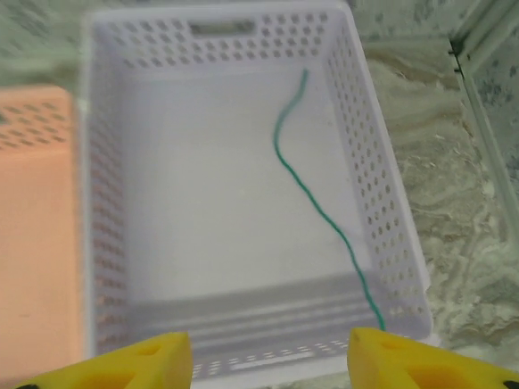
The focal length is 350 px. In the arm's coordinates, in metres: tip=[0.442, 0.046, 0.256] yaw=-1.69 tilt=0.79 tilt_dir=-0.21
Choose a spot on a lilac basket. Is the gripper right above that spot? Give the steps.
Lilac basket: pixel (383, 214)
Spot straight below the gripper: (247, 341)
Gap right in the image ≈ 0.121 m
Gap up in the image ≈ 0.105 m
Image right, in the arm's axes = (cos(yaw), sin(yaw)) = (cos(-1.69), sin(-1.69)) = (-0.119, -0.993)
Image up, in the arm's axes = (-sin(yaw), cos(yaw)) = (0.993, -0.119)
Move = gap right × image right + gap up × image up = 0.121 × (-0.119, -0.993) + 0.105 × (0.993, -0.119) = (0.090, -0.133) m
Target = tip + move = (0.442, 0.046) + (0.090, -0.133) = (0.532, -0.087) m
Length of the move = √(0.090² + (-0.133)²) = 0.161 m
Lined up (within 0.02 m)? 0.161 ≥ 0.02, so no
